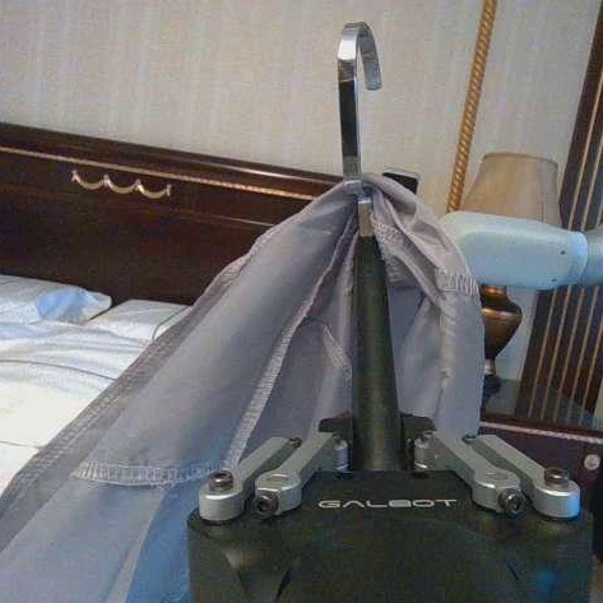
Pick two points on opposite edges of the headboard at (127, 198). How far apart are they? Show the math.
Real size ≈ 53.8 cm
Opposite edges: (112, 297), (136, 144)
Size in the image = sqrt((136 - 112)^2 + (297 - 144)^2) = 155 px
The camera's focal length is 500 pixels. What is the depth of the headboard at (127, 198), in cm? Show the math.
Depth = focal length * real size / size in the image = 500 * 53.8 / 155 = 173.5 cm
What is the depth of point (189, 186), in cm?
173.7
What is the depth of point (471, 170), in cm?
178.9
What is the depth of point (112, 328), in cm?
136.5
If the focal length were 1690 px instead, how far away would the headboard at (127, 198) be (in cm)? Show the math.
Depth = focal length * real size / size in the image = 1690 * 53.8 / 155 = 586.6 cm
